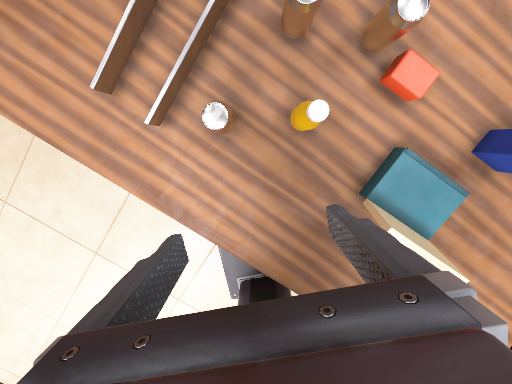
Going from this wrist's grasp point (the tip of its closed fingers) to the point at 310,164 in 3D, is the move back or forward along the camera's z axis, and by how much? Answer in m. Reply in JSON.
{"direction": "forward", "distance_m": 0.367}

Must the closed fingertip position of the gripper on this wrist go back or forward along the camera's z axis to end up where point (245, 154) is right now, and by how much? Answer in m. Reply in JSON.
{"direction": "forward", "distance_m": 0.363}

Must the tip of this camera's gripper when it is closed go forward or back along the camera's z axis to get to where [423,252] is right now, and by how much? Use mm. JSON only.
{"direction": "forward", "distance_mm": 226}

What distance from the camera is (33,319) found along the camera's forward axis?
63.52 inches

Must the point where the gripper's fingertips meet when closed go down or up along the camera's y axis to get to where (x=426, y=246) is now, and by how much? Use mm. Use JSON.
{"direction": "down", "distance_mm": 71}

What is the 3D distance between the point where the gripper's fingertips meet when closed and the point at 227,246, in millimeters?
432

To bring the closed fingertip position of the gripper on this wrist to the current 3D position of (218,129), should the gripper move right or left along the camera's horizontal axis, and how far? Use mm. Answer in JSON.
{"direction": "left", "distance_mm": 65}

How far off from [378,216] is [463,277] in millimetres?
172

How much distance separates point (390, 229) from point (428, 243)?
0.575 ft

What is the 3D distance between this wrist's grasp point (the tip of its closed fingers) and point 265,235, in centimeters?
41.4

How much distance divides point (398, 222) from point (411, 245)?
99 millimetres

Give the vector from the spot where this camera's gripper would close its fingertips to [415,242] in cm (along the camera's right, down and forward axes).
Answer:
(27.8, 5.5, 23.2)

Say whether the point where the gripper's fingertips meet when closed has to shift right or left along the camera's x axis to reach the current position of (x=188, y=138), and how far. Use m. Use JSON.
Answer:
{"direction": "left", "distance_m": 0.152}

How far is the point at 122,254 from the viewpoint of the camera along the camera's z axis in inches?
59.13

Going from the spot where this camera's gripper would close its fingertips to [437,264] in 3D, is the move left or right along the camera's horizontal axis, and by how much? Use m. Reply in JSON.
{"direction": "right", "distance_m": 0.316}

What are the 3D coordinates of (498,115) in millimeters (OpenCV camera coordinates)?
(531, -168, 522)

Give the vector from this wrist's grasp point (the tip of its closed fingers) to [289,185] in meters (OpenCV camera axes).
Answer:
(0.079, -0.048, 0.378)

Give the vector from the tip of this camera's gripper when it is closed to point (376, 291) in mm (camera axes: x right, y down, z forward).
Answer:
(33, -5, -118)

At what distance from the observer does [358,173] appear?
553mm

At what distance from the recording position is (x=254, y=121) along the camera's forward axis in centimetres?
53.0
